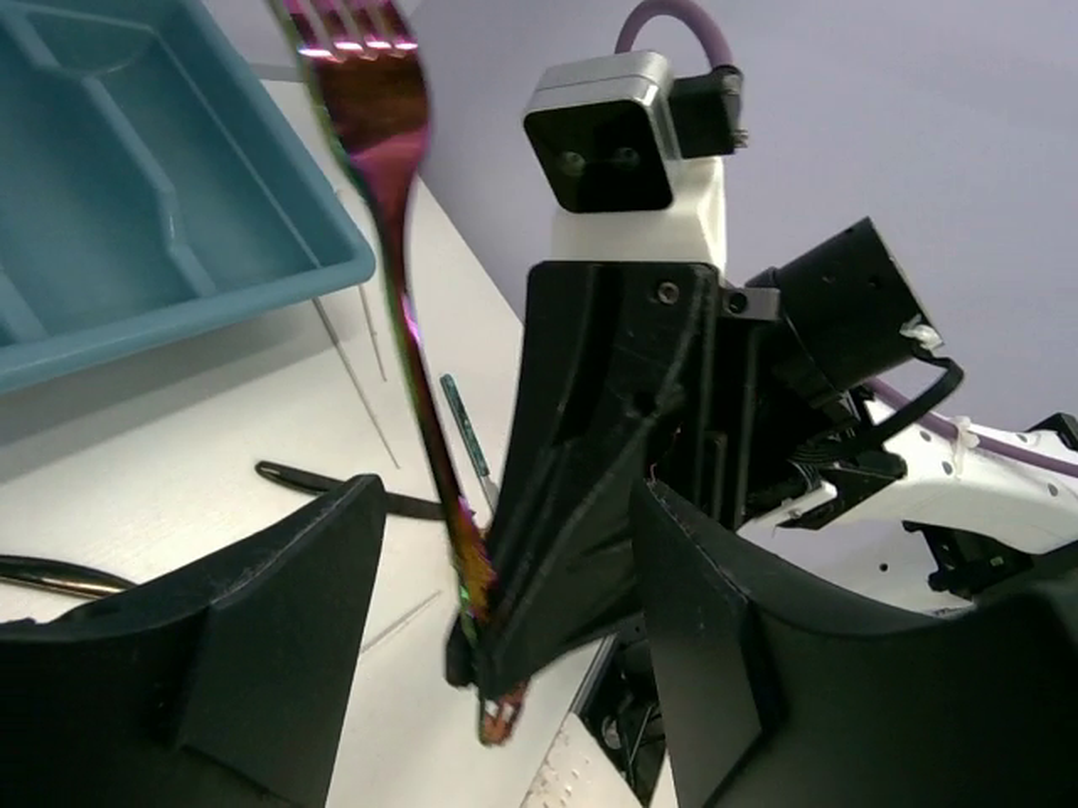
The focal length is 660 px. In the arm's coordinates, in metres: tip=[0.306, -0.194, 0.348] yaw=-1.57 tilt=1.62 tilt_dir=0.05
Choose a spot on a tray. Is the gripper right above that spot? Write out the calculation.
Tray: pixel (170, 211)
Going straight down, the gripper lands at: (42, 774)
Error right in the picture ≈ -0.097 m (measured in the arm's xy plane; from this camera angle, the point appears right of the landing spot)
Error up in the picture ≈ 0.317 m
Picture right, in the arm's axes = (cos(yaw), sin(yaw)) = (cos(-1.57), sin(-1.57)) = (0.001, -1.000)
Picture up, in the arm's axes = (-sin(yaw), cos(yaw)) = (1.000, 0.001)
Move = error right × picture right + error up × picture up = -0.097 × (0.001, -1.000) + 0.317 × (1.000, 0.001) = (0.317, 0.097) m
Goal = tip + move = (0.306, -0.194) + (0.317, 0.097) = (0.623, -0.097) m
Length of the move = √(0.317² + 0.097²) = 0.332 m
Lined up (within 0.02 m)? 0.332 ≥ 0.02, so no
